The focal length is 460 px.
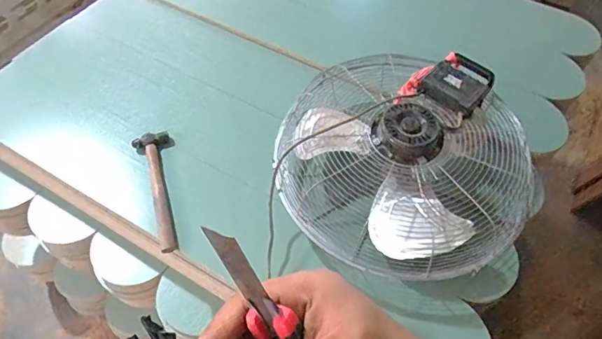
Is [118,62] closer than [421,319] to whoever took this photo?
No

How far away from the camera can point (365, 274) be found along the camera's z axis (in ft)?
2.754

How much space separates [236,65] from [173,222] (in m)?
0.472

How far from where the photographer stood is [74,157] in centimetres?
104.0

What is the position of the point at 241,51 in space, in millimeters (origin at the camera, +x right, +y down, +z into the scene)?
(-158, -312, 1213)

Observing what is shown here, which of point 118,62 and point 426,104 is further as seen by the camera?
point 118,62

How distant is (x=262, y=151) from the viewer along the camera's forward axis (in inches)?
41.34

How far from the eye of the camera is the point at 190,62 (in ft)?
3.839

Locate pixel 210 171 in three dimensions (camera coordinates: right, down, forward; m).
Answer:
(-0.201, 0.004, 1.015)

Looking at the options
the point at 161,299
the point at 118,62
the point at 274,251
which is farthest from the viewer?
the point at 118,62

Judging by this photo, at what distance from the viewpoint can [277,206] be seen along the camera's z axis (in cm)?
84.7

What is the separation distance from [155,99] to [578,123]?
5.508 feet

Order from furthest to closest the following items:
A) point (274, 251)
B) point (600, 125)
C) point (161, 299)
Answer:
point (600, 125), point (161, 299), point (274, 251)

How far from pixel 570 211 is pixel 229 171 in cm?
141.2

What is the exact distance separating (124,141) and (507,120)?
830mm

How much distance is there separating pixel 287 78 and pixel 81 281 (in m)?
0.742

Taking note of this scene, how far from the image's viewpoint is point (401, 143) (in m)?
0.826

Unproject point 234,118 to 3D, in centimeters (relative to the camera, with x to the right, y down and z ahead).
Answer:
(-15.6, -11.8, 106.7)

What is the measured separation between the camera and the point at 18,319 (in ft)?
4.872

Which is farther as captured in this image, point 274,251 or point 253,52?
point 253,52

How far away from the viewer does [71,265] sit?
114.4 centimetres

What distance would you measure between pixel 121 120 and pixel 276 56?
0.423 meters

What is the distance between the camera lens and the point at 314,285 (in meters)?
0.260
